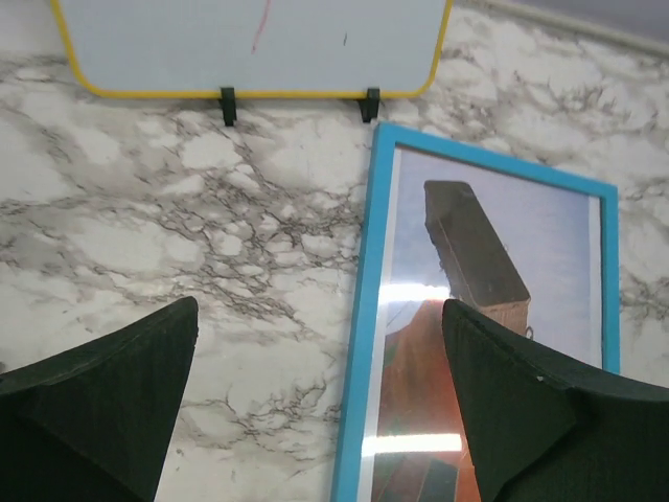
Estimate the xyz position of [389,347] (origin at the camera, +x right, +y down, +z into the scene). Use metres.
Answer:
(0.053, 0.095, 0.423)

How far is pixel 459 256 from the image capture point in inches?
18.18

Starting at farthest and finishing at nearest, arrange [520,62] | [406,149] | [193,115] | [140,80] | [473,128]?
[520,62], [473,128], [406,149], [193,115], [140,80]

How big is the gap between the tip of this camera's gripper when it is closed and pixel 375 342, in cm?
28.2

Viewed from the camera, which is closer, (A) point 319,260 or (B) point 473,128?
(A) point 319,260

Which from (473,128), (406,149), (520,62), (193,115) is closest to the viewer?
(193,115)

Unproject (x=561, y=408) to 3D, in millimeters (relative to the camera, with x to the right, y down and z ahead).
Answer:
(39, 26, 71)

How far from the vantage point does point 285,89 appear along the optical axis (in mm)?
412

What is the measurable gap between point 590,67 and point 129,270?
65.9cm

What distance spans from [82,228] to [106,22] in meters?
0.178

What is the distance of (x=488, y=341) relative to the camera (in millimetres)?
105

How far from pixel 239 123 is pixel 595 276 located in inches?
18.20

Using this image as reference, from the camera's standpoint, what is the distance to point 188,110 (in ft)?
1.362

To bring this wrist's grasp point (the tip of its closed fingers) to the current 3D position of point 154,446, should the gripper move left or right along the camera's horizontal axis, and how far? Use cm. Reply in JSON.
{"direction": "left", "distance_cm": 4.5}

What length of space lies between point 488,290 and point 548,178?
17.0 centimetres

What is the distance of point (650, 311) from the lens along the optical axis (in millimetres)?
539

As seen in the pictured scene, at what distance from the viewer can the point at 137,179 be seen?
1.283ft

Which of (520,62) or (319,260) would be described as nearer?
(319,260)

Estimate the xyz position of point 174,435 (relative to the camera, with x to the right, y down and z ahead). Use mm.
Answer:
(-147, 161, 364)

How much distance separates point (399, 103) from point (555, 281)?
0.285 m

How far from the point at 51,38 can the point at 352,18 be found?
0.290 meters

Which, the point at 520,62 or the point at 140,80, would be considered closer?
the point at 140,80

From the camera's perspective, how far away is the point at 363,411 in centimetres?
39.9

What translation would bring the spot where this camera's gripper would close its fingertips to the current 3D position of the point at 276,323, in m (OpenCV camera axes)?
(-0.054, 0.048, 0.255)

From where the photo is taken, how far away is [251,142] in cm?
42.8

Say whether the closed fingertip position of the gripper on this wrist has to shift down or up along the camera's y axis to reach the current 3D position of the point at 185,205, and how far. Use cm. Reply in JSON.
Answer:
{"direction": "up", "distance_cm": 6.8}

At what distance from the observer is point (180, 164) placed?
15.92 inches
